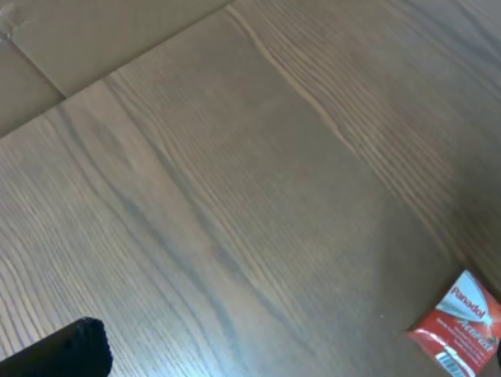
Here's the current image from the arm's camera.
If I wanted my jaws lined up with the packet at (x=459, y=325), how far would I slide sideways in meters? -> Close to 0.161 m to the right.
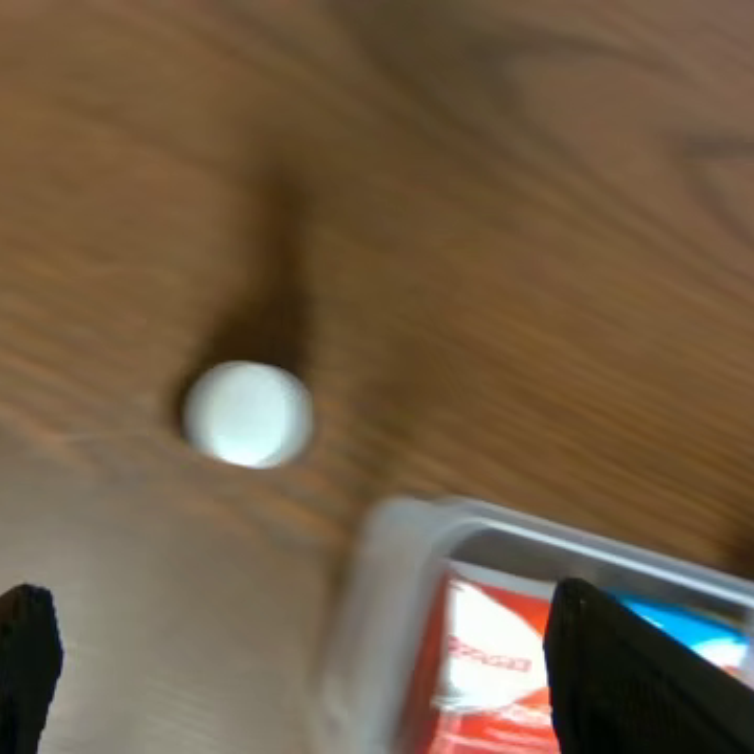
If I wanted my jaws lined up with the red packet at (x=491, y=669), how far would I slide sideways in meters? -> Close to 0.083 m to the right.
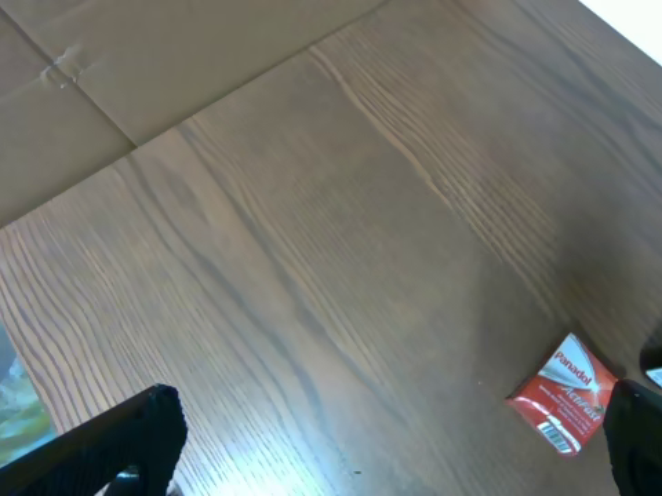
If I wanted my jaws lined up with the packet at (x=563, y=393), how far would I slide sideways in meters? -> Close to 0.161 m to the right.
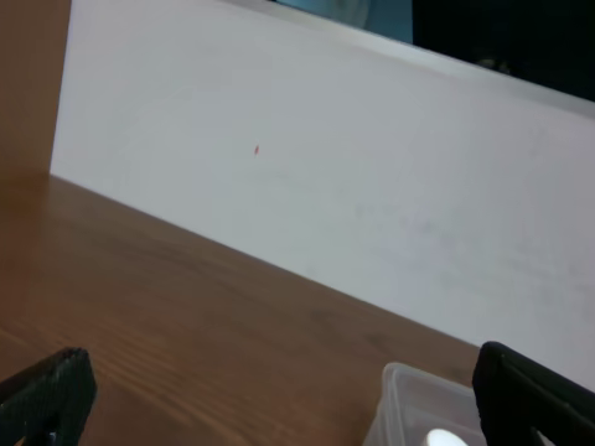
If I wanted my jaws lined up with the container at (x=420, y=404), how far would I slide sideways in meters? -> Close to 0.118 m to the right.
